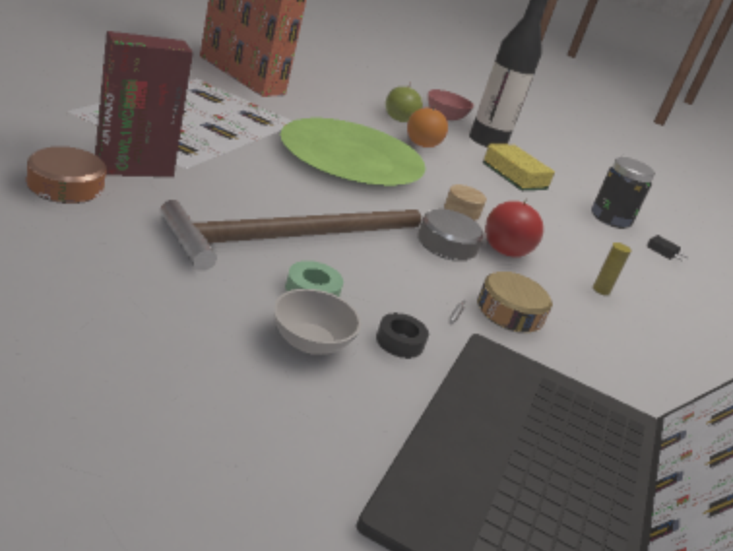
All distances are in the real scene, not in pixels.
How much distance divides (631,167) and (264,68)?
2.085 feet

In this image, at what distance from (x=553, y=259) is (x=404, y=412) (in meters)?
0.45

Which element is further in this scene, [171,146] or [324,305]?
[171,146]

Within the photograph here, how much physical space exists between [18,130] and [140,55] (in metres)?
0.23

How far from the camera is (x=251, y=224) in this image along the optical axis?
0.89 metres

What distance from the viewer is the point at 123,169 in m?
0.95

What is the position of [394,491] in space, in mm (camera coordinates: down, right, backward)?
(172, 22, -613)

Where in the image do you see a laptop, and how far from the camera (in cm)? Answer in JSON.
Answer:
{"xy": [648, 505], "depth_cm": 67.2}

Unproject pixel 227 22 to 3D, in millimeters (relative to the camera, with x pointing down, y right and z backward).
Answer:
(-454, -249, -1336)

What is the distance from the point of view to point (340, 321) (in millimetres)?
785

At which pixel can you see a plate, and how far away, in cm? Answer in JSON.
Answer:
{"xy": [353, 150], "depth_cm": 121.1}

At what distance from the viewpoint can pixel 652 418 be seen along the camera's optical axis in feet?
2.59

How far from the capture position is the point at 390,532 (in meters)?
0.58

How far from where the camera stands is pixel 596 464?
2.311 ft

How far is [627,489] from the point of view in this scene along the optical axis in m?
0.69

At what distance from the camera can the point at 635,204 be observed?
1205 mm

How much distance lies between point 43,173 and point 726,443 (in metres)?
0.74

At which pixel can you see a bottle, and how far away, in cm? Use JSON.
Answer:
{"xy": [510, 74], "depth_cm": 132.9}
